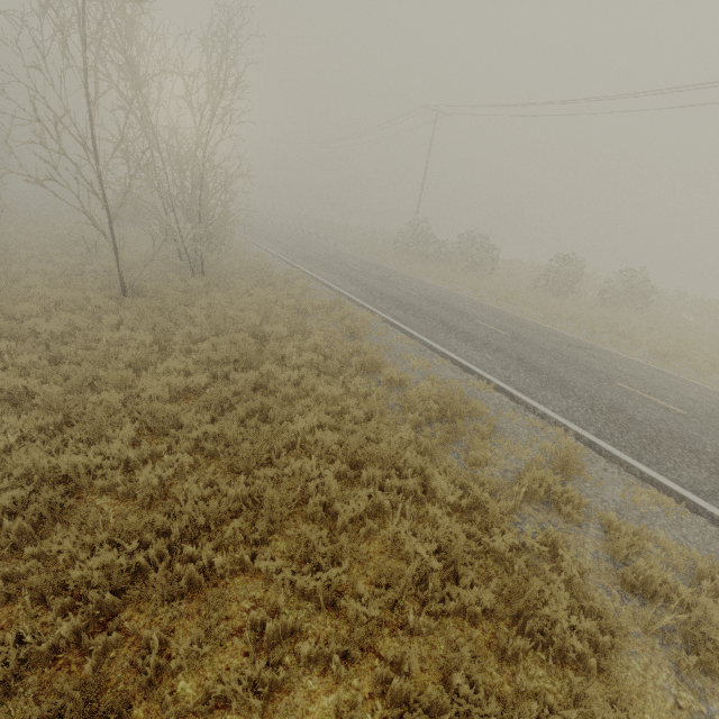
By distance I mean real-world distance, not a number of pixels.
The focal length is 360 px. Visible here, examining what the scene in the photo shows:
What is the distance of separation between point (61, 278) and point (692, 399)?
22.1 m

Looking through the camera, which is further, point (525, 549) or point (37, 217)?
point (37, 217)

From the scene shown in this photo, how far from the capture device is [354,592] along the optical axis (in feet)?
15.1

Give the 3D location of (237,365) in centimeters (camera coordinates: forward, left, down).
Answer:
(963, 327, 17)

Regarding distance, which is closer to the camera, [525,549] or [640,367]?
[525,549]

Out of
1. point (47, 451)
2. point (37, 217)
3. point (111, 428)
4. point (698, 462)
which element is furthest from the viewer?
point (37, 217)

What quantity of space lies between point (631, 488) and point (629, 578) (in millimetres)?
2641

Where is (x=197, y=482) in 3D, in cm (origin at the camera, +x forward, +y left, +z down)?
(596, 269, 204)

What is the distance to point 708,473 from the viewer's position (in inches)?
283

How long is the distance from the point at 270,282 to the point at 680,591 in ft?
55.8

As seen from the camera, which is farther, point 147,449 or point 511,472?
point 511,472

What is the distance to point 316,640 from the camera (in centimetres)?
405

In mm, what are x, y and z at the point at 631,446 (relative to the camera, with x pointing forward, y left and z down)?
(7824, -5929, 1895)

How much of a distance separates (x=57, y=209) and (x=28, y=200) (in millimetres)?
9918

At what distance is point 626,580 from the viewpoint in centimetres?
480

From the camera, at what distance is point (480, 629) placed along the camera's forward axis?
14.3 ft

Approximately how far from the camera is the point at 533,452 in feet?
24.7

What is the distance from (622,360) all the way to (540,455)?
8.59 metres

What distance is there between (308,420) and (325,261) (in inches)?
773

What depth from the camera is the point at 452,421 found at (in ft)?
27.0

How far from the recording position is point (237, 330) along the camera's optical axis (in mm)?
11727

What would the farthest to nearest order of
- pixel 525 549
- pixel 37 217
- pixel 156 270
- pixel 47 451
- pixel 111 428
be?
pixel 37 217
pixel 156 270
pixel 111 428
pixel 47 451
pixel 525 549
